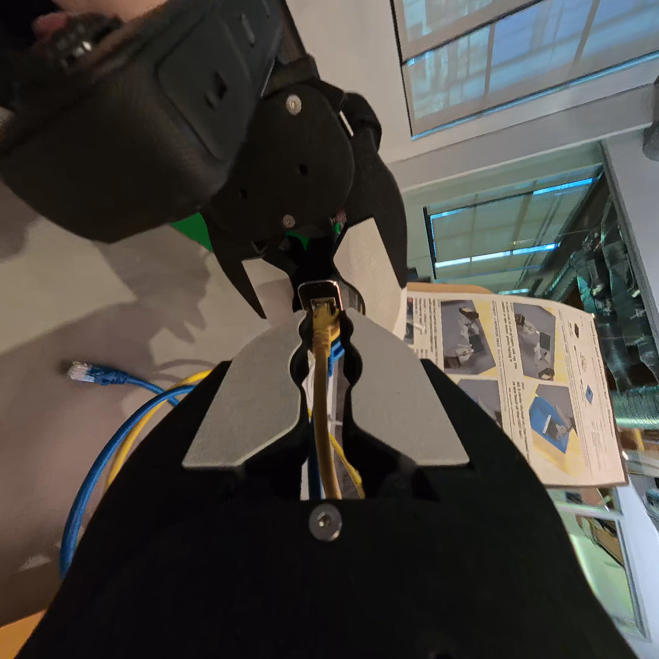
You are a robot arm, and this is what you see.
Measured from the camera, the closer of point (369, 454) and point (445, 183) is point (369, 454).
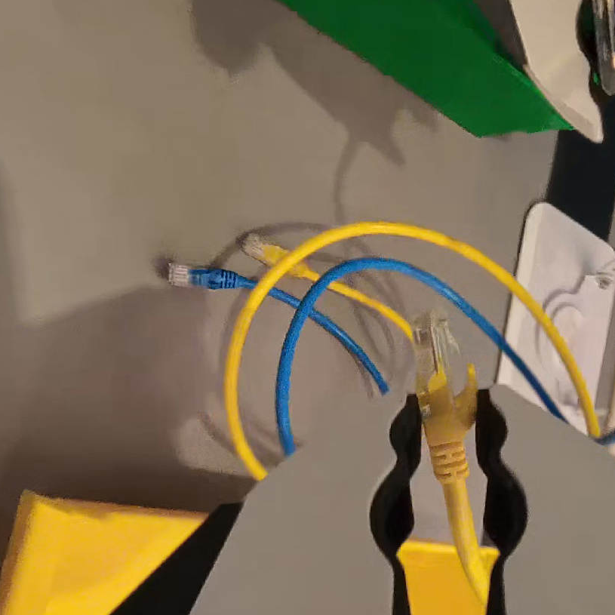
Measured from the camera, the closer of point (262, 69) and point (104, 517) is point (104, 517).
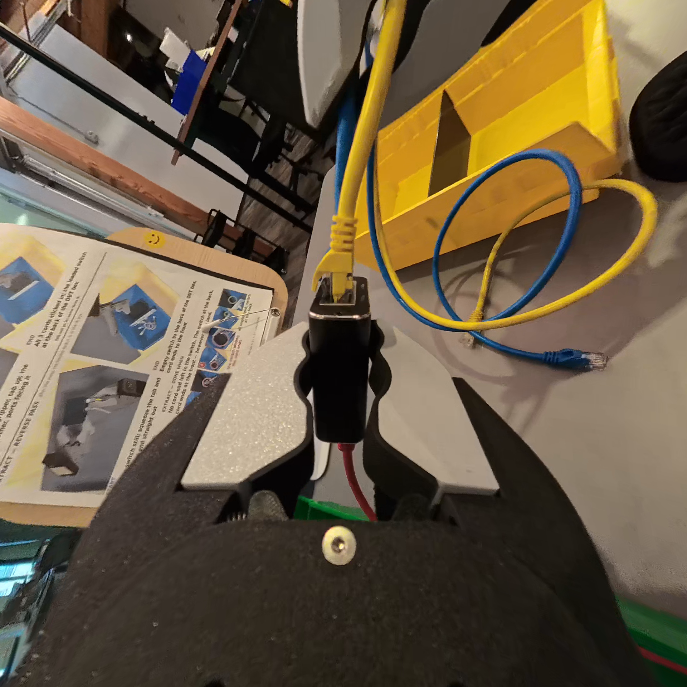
Measured from the camera, the closer of point (394, 438) and point (282, 269) is point (394, 438).
